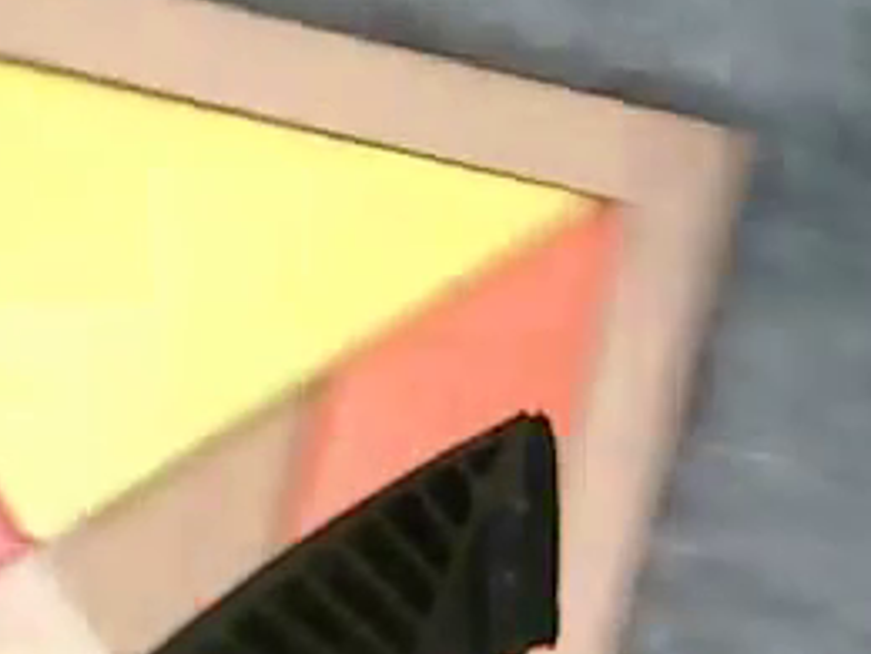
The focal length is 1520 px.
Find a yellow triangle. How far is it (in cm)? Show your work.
Pixel: (105, 269)
Opposite edges: (26, 530), (129, 92)
Size in pixels = √((129 - 26)² + (530 - 92)²) = 450 px
Real size ≈ 4.9 cm
Depth = focal length · real size / size in pixels = 1520 · 4.9 / 450 = 16.6 cm
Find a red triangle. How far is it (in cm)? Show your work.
Pixel: (500, 347)
Opposite edges: (292, 491), (601, 310)
Size in pixels = √((601 - 292)² + (491 - 310)²) = 358 px
Real size ≈ 4.0 cm
Depth = focal length · real size / size in pixels = 1520 · 4.0 / 358 = 17.0 cm
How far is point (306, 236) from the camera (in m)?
0.16
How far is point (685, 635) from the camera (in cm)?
17.7
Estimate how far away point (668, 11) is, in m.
0.17
